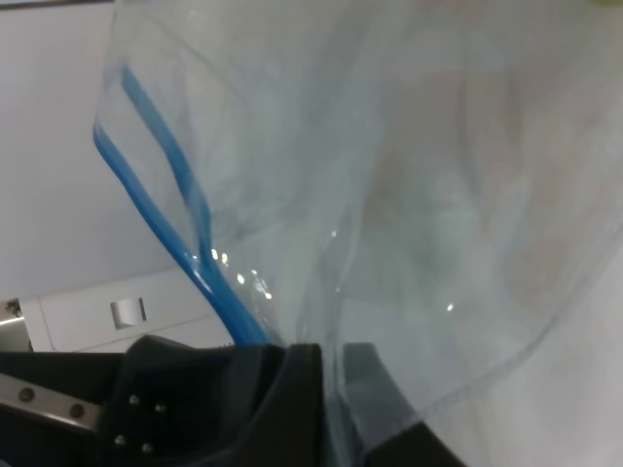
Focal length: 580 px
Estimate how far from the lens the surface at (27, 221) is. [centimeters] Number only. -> 89
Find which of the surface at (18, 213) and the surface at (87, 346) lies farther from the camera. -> surface at (87, 346)
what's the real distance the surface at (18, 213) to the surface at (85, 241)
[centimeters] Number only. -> 10
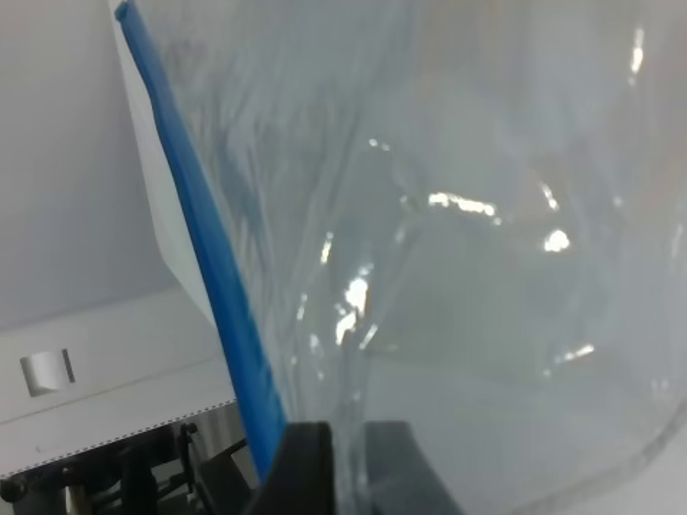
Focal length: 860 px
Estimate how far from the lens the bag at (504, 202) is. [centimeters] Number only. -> 30
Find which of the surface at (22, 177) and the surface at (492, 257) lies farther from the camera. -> surface at (22, 177)
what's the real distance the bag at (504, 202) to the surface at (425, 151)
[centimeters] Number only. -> 5
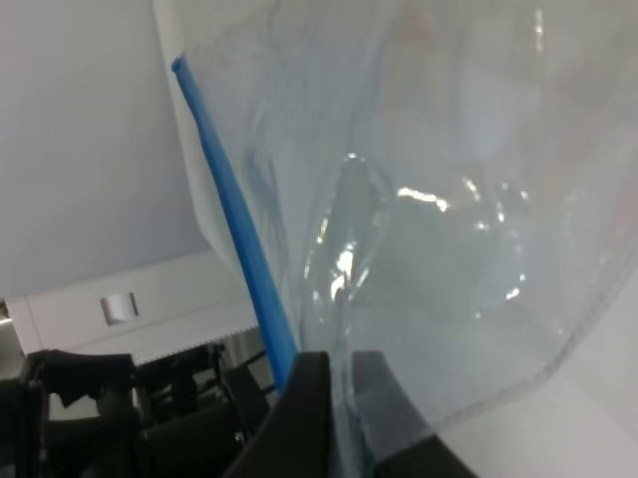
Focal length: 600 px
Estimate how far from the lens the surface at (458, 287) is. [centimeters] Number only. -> 27
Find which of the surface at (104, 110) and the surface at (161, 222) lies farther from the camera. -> surface at (161, 222)
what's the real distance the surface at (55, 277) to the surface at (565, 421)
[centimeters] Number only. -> 88
